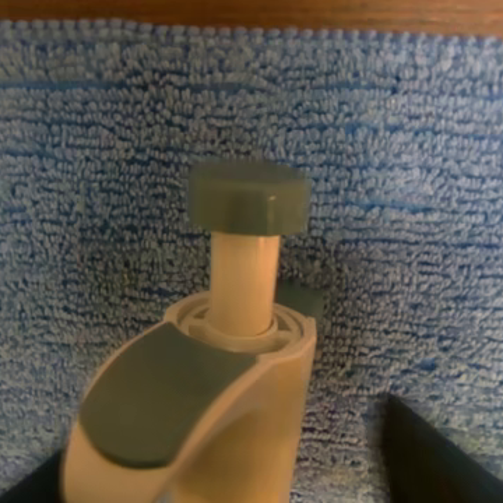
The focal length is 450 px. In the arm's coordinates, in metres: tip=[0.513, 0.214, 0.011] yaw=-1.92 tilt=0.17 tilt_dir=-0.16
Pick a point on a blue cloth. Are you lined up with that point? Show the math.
Blue cloth: pixel (499, 155)
Where the gripper would land: (247, 420)
Gap right in the picture ≈ 0.047 m
Gap up in the picture ≈ 0.055 m
Picture right, in the arm's axes = (cos(yaw), sin(yaw)) = (cos(-1.92), sin(-1.92)) = (-0.342, -0.940)
Picture up, in the arm's axes = (-sin(yaw), cos(yaw)) = (0.940, -0.342)
Move = gap right · picture right + gap up · picture up = 0.047 · (-0.342, -0.940) + 0.055 · (0.940, -0.342) = (0.036, -0.063) m
Goal = tip + move = (0.513, 0.214) + (0.036, -0.063) = (0.549, 0.151) m
Distance to move = √(0.036² + (-0.063)²) = 0.073 m
Lined up (within 0.02 m)? 0.073 ≥ 0.02, so no
